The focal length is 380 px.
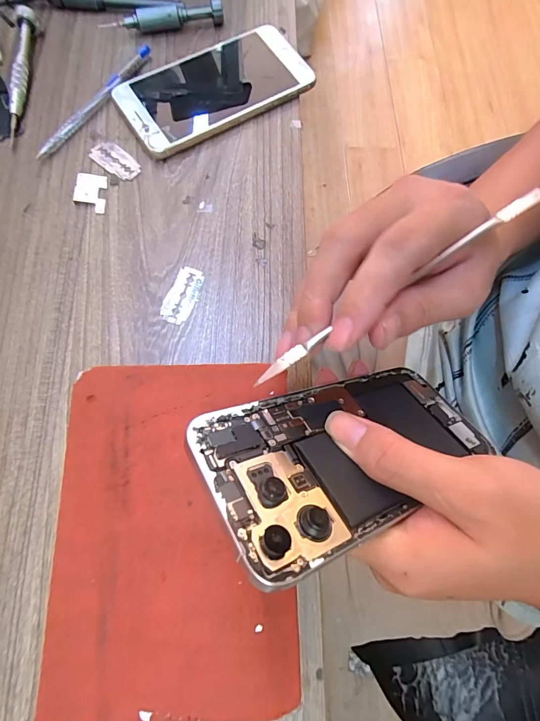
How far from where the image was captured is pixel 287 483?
6.24 inches

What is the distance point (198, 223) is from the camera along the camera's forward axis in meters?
0.281

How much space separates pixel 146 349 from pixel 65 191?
0.145 metres

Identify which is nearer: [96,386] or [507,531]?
[507,531]

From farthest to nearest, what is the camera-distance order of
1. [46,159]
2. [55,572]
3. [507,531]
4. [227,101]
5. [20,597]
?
[227,101] > [46,159] > [20,597] > [55,572] > [507,531]

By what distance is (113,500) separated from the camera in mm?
187

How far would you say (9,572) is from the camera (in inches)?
8.32

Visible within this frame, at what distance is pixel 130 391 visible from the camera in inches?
7.99

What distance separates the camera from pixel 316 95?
52.31 inches

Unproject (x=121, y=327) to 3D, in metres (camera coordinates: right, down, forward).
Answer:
(-0.101, -0.022, 0.256)

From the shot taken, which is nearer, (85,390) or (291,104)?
(85,390)

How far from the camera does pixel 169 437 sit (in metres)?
0.197

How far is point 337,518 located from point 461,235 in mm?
143

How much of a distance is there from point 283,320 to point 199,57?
0.243 metres

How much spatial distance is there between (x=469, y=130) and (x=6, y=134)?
1.400 m

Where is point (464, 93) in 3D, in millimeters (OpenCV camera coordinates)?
(633, -868, 1229)

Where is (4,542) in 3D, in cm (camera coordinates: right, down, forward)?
(-15.1, 10.4, 21.5)

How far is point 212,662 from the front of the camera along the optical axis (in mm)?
167

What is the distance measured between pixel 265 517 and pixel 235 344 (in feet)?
0.436

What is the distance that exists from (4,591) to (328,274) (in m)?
0.244

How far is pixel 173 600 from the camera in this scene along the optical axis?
0.577ft

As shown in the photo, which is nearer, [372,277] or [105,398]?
[372,277]

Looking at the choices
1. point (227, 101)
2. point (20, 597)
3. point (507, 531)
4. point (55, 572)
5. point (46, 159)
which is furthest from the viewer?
point (227, 101)
